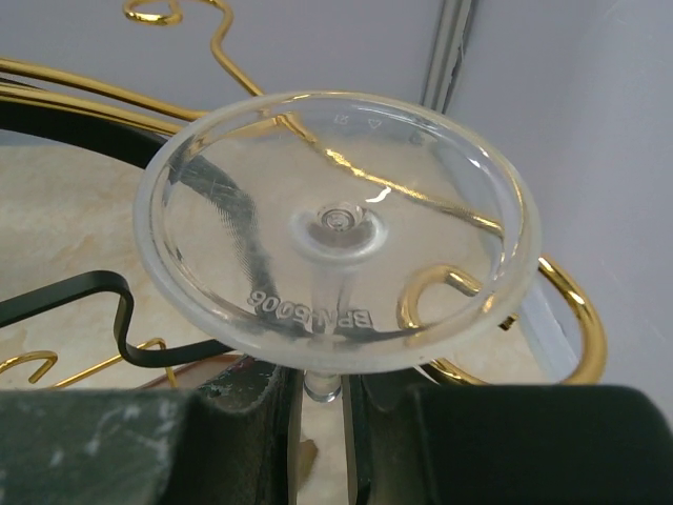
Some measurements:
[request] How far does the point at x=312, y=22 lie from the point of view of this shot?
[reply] 21.7 in
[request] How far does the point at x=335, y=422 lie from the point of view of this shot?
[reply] 12.6 in
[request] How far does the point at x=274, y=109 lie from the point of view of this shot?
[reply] 5.7 in
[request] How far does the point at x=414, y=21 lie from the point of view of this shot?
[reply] 22.1 in
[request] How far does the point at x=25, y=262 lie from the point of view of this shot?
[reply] 16.3 in
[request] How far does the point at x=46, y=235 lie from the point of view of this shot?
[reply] 17.4 in
